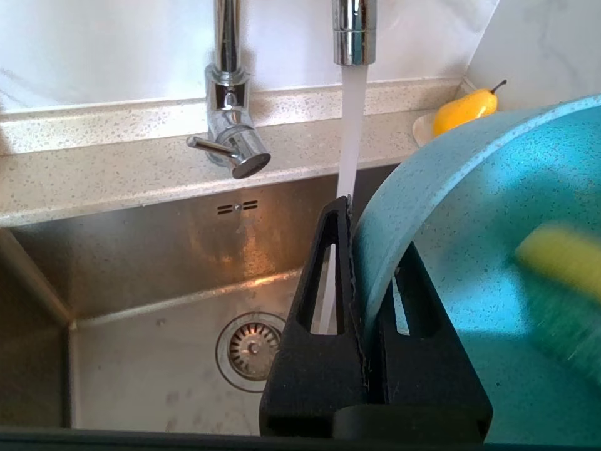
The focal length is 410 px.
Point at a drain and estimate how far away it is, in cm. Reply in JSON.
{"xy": [249, 337], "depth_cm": 57.3}
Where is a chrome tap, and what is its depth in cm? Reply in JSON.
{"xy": [235, 149], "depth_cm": 40.3}
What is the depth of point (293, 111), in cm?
54.0
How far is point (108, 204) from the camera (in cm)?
42.4
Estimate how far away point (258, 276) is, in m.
0.615
